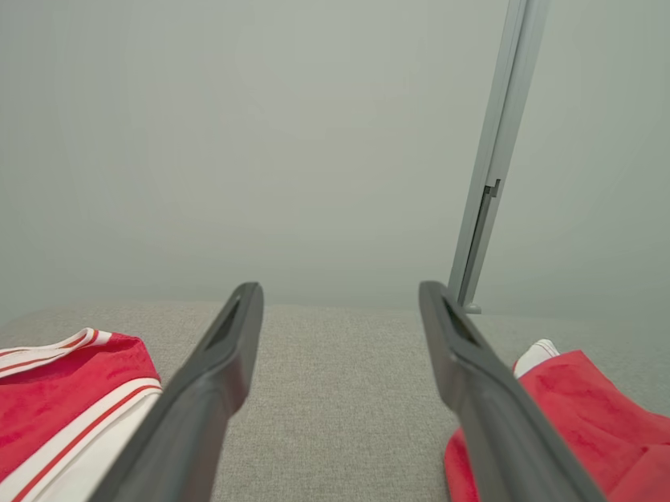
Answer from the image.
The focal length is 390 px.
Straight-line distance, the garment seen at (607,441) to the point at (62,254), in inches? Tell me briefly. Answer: The 3D distance between the garment seen at (607,441) and the point at (62,254) comes to 32.0in.
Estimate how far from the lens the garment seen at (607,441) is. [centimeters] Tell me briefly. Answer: Looking through the camera, the garment seen at (607,441) is about 23.9cm away.
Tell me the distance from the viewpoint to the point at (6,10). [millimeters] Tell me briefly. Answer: The depth of the point at (6,10) is 569mm.
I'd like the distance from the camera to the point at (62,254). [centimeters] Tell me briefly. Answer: The depth of the point at (62,254) is 70.4cm.
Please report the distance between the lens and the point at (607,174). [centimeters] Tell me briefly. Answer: The estimated depth of the point at (607,174) from the camera is 73.0cm.
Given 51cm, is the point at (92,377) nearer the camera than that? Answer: Yes
